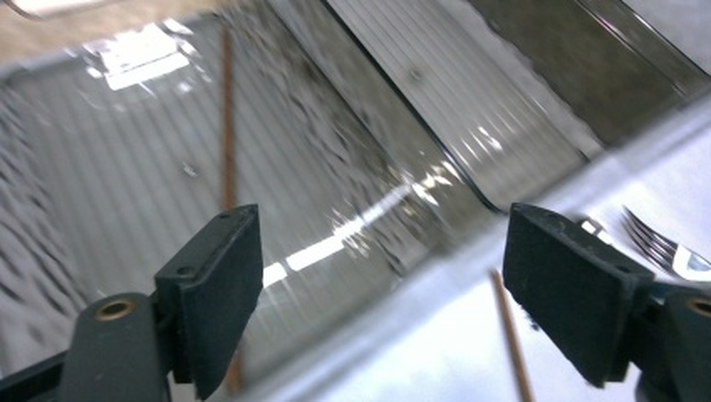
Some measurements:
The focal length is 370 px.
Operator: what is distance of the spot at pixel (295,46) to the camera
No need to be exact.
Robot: 0.28 m.
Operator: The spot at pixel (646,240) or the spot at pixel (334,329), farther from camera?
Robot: The spot at pixel (646,240).
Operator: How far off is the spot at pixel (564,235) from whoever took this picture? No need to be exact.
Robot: 0.08 m.
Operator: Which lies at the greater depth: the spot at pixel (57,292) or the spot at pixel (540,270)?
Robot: The spot at pixel (57,292).
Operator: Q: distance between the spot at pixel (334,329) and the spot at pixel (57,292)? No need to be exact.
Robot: 0.14 m.
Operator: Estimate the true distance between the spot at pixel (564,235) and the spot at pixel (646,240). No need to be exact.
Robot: 0.23 m.
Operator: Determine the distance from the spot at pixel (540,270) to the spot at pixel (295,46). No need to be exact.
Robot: 0.26 m.
